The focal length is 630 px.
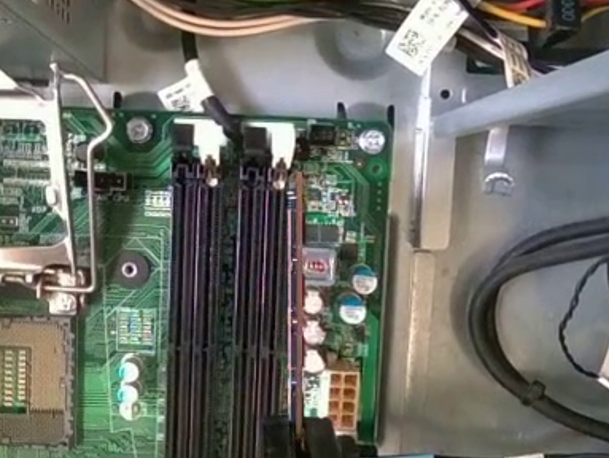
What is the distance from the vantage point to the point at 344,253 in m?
0.200

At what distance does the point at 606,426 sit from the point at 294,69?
15.1 centimetres

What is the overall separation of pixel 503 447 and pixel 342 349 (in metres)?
0.074

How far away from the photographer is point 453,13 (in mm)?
170

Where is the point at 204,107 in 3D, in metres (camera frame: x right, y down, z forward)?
(-0.031, -0.037, 0.191)

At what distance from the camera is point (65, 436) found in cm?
19.3

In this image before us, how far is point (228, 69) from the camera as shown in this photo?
203 millimetres

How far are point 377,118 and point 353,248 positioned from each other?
44mm

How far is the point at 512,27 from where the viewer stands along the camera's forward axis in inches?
7.19

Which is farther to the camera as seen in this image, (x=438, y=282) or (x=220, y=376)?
(x=438, y=282)

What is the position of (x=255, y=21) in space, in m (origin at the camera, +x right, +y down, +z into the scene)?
(-0.016, -0.065, 0.196)

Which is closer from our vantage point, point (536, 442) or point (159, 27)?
point (159, 27)

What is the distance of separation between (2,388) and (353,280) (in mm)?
117

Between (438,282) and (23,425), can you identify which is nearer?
(23,425)

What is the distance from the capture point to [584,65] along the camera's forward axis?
0.114 m

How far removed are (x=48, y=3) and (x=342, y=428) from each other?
0.469 ft

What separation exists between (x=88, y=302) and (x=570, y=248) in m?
0.155

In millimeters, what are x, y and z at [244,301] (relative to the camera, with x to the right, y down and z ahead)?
(-19, 22, 193)

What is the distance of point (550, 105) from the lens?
129 millimetres

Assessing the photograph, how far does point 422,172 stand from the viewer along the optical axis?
0.209 m

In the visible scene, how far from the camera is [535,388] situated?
0.683 feet
